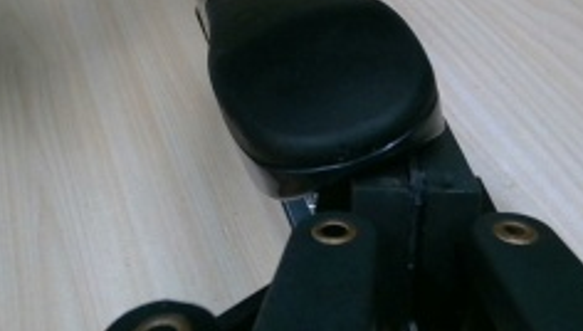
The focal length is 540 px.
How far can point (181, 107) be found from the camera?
0.986 ft

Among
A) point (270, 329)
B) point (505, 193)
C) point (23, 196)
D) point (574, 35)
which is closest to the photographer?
point (270, 329)

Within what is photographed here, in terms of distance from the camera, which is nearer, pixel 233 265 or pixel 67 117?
pixel 233 265

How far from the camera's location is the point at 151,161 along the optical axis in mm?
289

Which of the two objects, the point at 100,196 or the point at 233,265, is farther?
the point at 100,196

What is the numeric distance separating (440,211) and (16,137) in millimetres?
295

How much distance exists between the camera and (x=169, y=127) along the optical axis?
0.973 feet

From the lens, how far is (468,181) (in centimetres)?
7.9

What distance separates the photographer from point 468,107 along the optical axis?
0.868 ft

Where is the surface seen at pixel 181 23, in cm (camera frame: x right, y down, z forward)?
(-6.7, -8.7, 33.0)

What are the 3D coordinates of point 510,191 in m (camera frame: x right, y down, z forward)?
(0.101, 0.012, 0.241)

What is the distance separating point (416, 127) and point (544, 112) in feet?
0.63

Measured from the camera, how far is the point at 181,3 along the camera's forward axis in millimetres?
339

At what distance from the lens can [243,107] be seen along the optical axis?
104 millimetres

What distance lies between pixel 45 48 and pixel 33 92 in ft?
0.11

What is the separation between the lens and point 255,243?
0.26m

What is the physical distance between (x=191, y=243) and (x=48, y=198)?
3.34 inches

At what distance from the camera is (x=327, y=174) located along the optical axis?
0.09m

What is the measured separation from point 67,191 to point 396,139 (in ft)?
0.78

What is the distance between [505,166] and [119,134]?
201 millimetres

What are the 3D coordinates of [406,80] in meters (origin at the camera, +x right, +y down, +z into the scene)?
(0.022, -0.017, 0.102)

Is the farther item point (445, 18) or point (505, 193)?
point (445, 18)

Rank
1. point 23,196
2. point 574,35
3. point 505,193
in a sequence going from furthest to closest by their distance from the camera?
point 23,196, point 574,35, point 505,193
